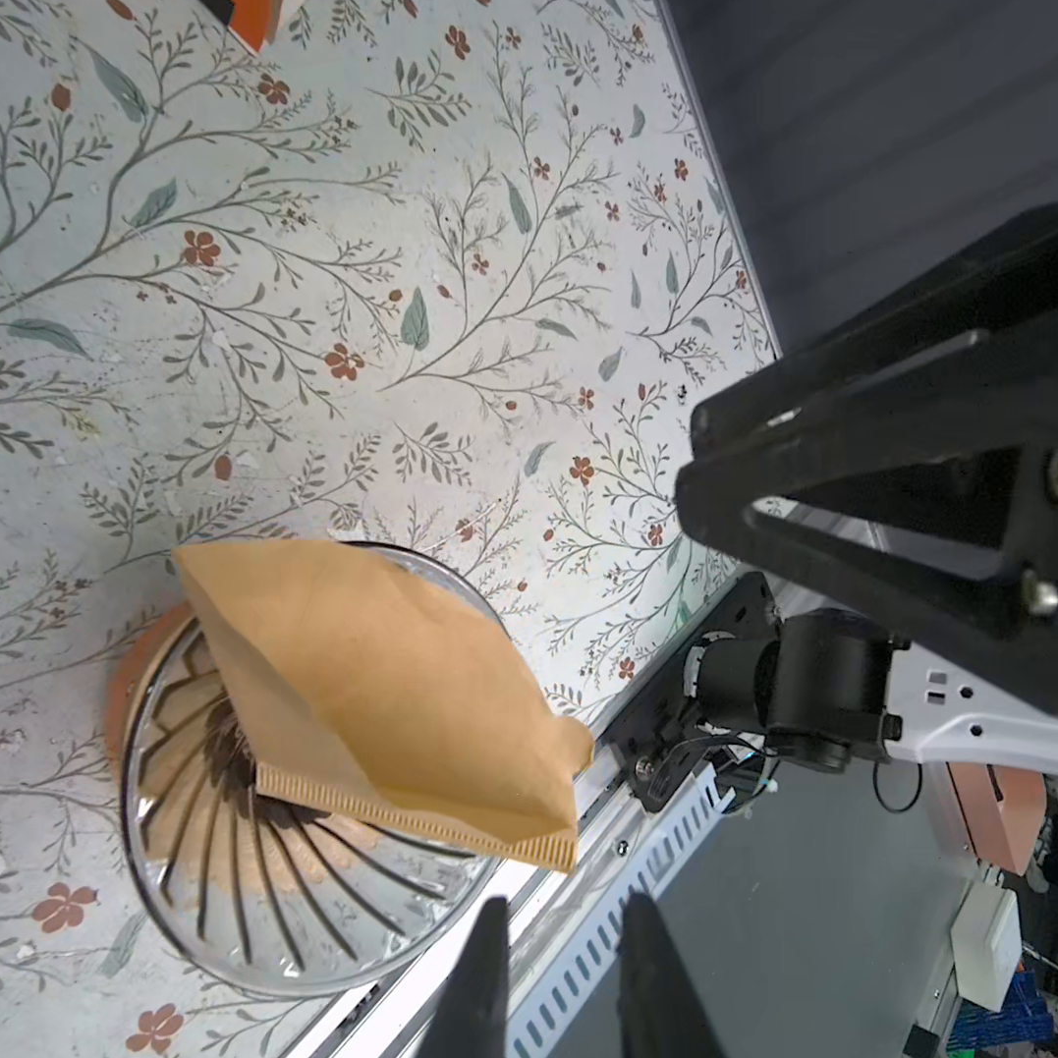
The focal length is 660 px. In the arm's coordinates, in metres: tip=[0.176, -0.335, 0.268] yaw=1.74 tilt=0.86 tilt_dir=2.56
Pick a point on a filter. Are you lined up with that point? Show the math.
Filter: pixel (375, 711)
Going straight down, the gripper lands at: (283, 791)
Gap right in the picture: about 0.002 m
Gap up in the picture: about 0.025 m
Picture right, in the arm's axes = (cos(yaw), sin(yaw)) = (cos(1.74), sin(1.74)) = (-0.168, 0.986)
Picture up, in the arm's axes = (-sin(yaw), cos(yaw)) = (-0.986, -0.168)
Move = gap right * picture right + gap up * picture up = 0.002 * (-0.168, 0.986) + 0.025 * (-0.986, -0.168) = (-0.025, -0.002) m
New position = tip + move = (0.176, -0.335) + (-0.025, -0.002) = (0.151, -0.337) m
Length of the move = sqrt((-0.025)^2 + (-0.002)^2) = 0.025 m
Lined up (within 0.02 m)? 0.025 >= 0.02, so no
